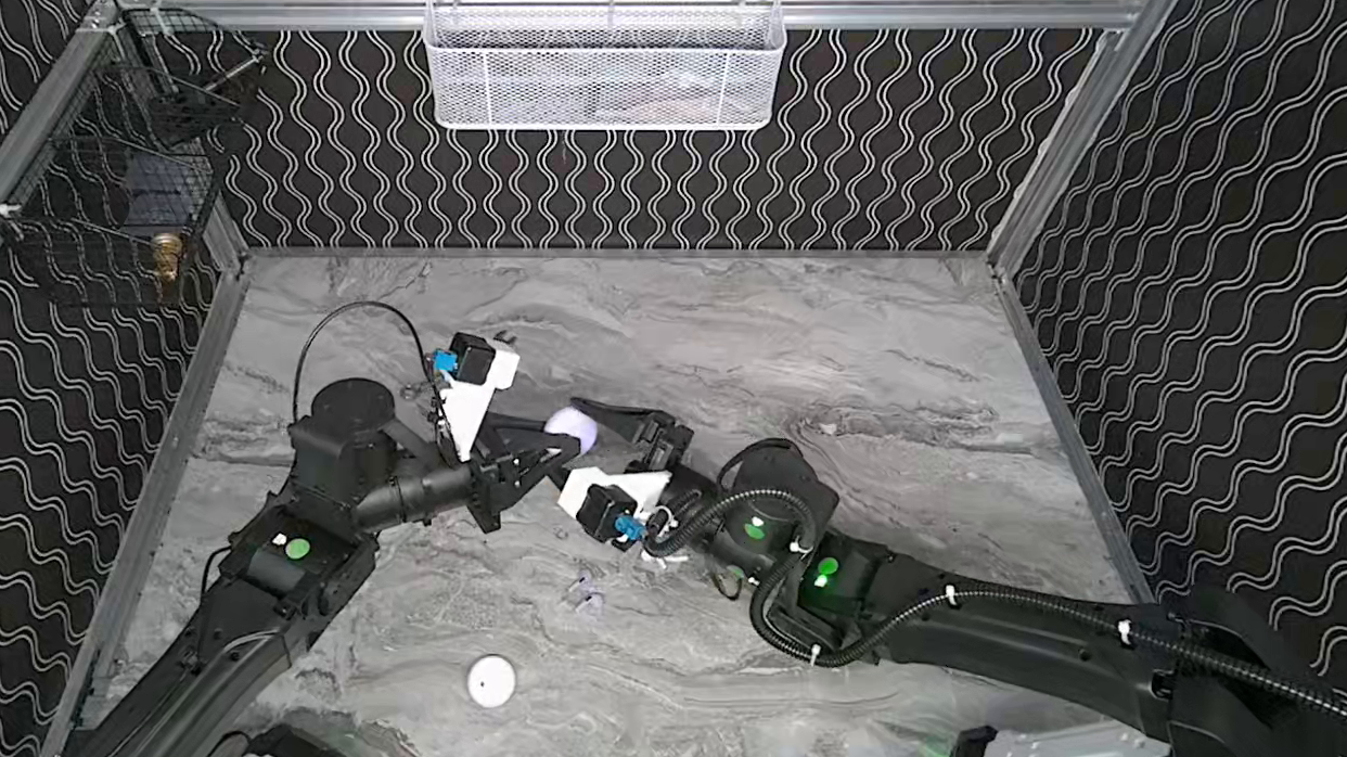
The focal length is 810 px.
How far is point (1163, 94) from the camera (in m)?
0.934
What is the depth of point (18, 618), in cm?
80.7
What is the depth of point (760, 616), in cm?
59.0
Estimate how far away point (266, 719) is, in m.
0.815
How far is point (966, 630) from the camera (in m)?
0.517
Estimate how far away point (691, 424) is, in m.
1.046
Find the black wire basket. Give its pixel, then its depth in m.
(120, 181), 0.931 m
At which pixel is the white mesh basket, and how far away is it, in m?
(674, 69), 0.965 m
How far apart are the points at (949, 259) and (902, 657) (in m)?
0.829
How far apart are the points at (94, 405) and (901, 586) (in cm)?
86.0
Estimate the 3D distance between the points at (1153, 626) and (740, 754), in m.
0.458
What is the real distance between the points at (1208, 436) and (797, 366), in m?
0.449
